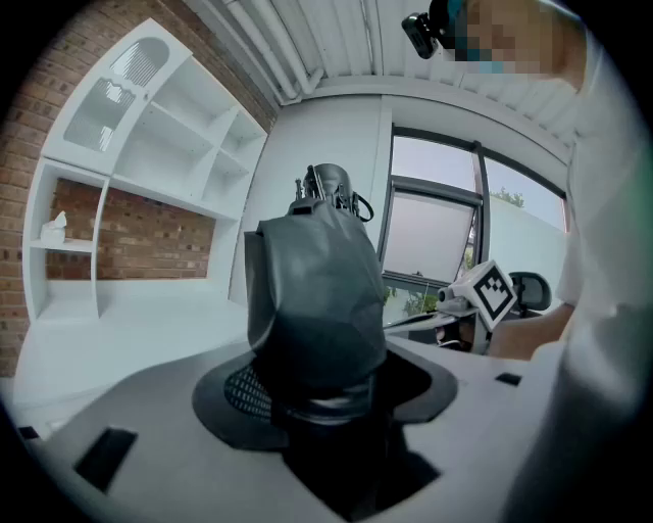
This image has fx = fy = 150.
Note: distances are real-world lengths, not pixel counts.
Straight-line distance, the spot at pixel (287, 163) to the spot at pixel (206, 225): 827 mm.
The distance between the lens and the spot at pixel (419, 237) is 1237 mm.
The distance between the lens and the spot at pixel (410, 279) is 1112 mm.
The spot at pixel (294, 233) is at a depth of 78 mm.
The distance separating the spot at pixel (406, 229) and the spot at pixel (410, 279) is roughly 458 mm.
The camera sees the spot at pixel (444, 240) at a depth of 1181 mm.
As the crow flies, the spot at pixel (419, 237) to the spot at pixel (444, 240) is 240 mm.
